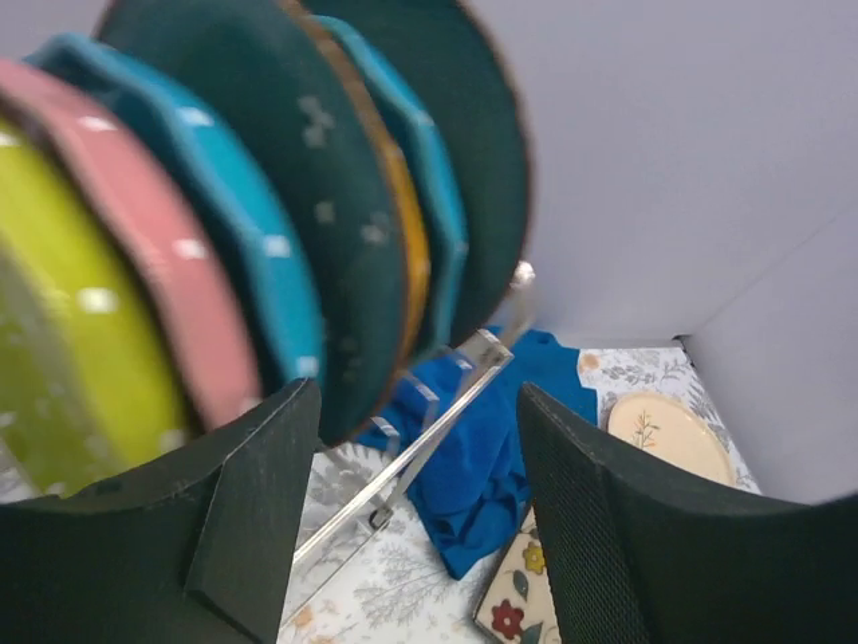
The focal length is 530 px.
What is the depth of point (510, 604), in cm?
58.1
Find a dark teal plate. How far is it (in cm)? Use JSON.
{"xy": [239, 54], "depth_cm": 19.5}
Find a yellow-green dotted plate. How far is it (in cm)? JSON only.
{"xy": [90, 399], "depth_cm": 13.1}
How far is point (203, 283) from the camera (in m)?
0.152
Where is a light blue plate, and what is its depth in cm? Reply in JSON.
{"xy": [228, 191], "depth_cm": 15.9}
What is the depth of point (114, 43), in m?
0.223
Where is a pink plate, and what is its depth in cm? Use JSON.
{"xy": [132, 195], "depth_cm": 14.4}
